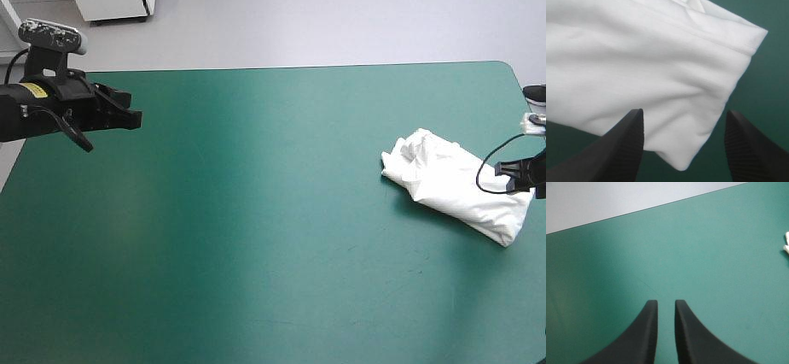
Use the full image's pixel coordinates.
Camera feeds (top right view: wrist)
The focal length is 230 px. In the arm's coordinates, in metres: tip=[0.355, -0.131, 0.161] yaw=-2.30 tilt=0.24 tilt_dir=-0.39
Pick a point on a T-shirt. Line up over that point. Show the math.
T-shirt: pixel (626, 44)
Where the gripper would land: (691, 88)
Gap right in the picture ≈ -0.059 m
Gap up in the picture ≈ 0.039 m
Picture right, in the arm's axes = (cos(yaw), sin(yaw)) = (cos(-2.30), sin(-2.30)) = (-0.666, -0.746)
Picture up, in the arm's axes = (-sin(yaw), cos(yaw)) = (0.746, -0.666)
Move = gap right × picture right + gap up × picture up = -0.059 × (-0.666, -0.746) + 0.039 × (0.746, -0.666) = (0.068, 0.018) m
Target = tip + move = (0.355, -0.131) + (0.068, 0.018) = (0.423, -0.113) m
Distance to move = √(0.068² + 0.018²) = 0.070 m
Lined up already (within 0.02 m)? 0.070 ≥ 0.02, so no
